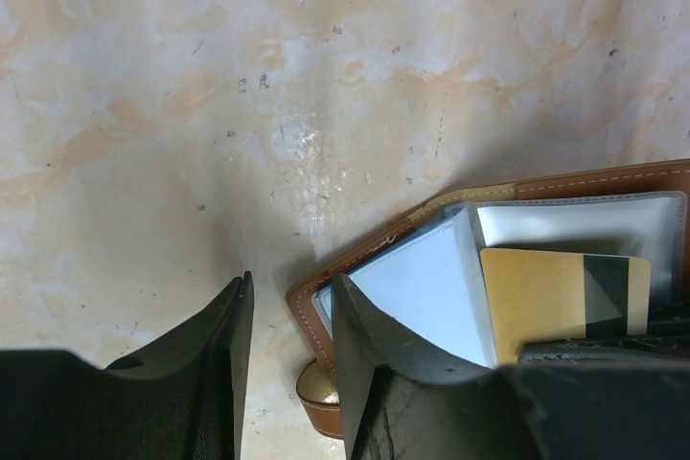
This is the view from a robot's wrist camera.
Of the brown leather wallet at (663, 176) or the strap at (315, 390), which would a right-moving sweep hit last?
the brown leather wallet
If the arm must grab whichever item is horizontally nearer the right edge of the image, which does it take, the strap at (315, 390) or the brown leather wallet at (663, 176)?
the brown leather wallet
